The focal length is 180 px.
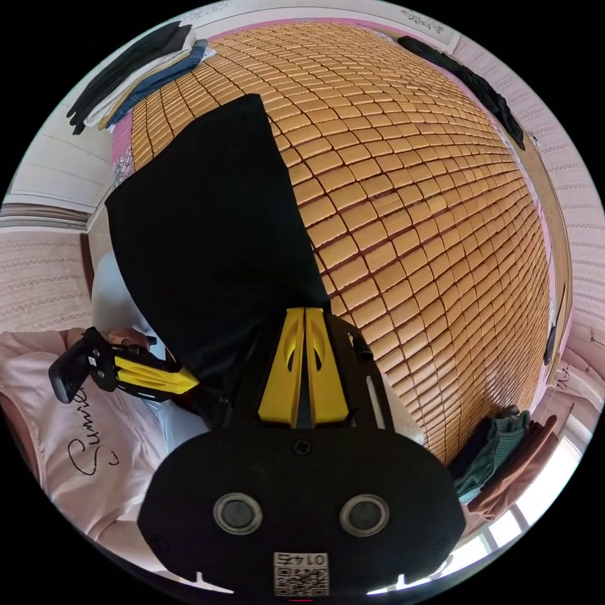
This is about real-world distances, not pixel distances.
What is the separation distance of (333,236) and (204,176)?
5.88 inches

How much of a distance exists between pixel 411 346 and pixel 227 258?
0.228m

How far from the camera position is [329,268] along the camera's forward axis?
0.568 feet

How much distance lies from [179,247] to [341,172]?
0.189 m

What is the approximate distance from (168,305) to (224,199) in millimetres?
125

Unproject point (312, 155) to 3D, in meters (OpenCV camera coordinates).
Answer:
(0.010, -0.170, 0.153)

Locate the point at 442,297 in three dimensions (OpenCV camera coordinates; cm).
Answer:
(17.5, -1.5, 18.5)

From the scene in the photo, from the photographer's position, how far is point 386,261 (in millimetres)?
175

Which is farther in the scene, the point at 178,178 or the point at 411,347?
the point at 411,347

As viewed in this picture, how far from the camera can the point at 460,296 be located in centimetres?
18.6

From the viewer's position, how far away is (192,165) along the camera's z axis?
128 mm

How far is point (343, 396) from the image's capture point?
65 mm

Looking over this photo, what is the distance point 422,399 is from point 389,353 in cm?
10.6

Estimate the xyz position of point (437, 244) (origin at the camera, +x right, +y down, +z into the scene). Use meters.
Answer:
(0.166, -0.081, 0.174)

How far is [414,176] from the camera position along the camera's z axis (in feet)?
0.524

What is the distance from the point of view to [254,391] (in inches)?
2.60

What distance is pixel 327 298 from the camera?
0.554 ft

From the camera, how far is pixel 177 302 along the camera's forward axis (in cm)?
16.0

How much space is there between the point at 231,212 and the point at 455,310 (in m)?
0.294
